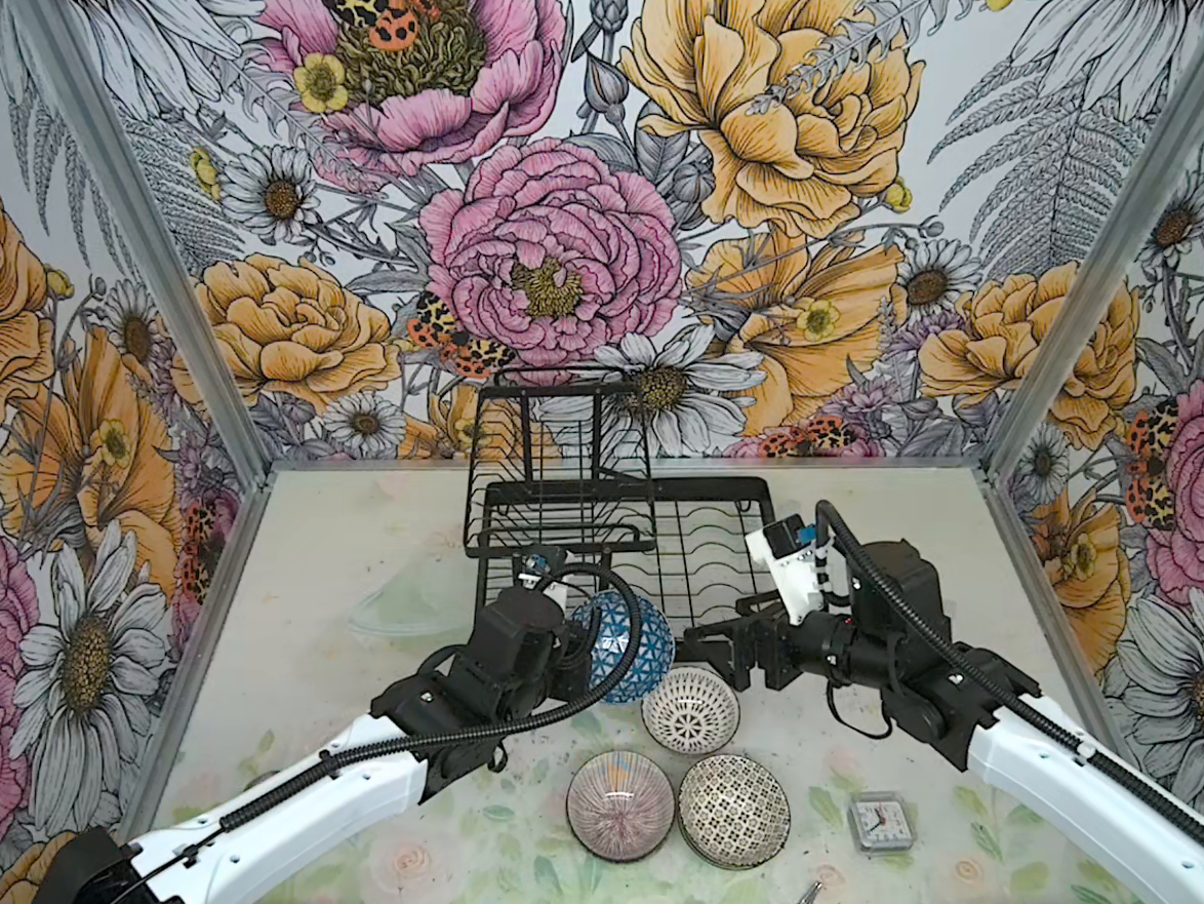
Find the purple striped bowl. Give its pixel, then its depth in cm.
(620, 806), 86.7 cm
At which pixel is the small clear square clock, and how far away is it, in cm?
(881, 823), 85.8 cm
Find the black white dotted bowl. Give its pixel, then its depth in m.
(734, 813), 0.858 m
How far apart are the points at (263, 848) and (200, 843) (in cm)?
3.4
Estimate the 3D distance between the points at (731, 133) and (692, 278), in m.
0.185
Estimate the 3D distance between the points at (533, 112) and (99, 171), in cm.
49.4
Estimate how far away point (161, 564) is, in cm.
101.6
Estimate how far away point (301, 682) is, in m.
1.002
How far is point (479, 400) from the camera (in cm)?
98.1
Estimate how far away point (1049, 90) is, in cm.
86.0
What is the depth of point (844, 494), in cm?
121.0
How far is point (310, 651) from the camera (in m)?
1.022
